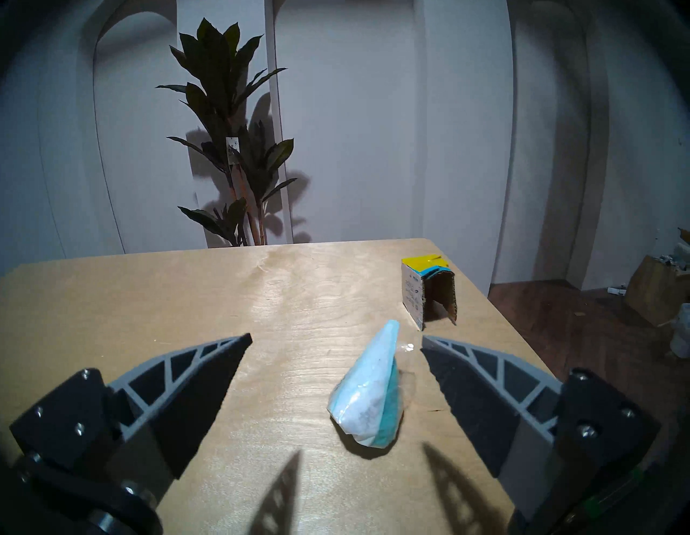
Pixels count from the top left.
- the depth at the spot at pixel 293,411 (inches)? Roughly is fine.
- Somewhere near 8 in.
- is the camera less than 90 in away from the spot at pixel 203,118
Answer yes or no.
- yes
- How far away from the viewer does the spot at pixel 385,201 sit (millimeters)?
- Roughly 1634 mm.
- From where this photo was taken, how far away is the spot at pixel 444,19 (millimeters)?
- The spot at pixel 444,19 sits about 1077 mm away.
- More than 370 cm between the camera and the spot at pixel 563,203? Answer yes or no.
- no
